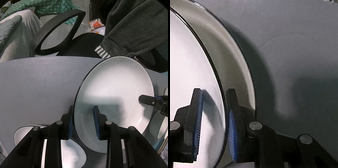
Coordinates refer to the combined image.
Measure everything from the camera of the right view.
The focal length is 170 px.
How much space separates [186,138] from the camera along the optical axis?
7.1cm

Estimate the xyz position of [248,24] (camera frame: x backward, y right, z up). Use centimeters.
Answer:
(-12.4, -0.3, 4.6)

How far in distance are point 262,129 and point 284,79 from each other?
6.1 centimetres

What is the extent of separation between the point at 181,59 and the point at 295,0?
0.324ft

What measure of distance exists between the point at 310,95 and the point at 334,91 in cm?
2.2

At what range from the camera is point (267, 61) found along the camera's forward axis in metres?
0.13

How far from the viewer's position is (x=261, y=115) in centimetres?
14.4

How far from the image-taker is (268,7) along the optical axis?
0.12 m

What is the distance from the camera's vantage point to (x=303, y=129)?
143 mm

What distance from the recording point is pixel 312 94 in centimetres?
13.3

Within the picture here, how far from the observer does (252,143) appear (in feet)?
0.26

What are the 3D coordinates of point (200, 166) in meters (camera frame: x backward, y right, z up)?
(-0.123, -0.040, -0.071)

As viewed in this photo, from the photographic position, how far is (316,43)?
0.398 feet

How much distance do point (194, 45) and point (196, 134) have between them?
0.187ft

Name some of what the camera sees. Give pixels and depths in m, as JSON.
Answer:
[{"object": "deeper white dish", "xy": [232, 45], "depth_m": 0.113}]

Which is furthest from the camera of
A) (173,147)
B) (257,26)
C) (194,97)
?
(257,26)

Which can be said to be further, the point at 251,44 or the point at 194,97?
the point at 251,44
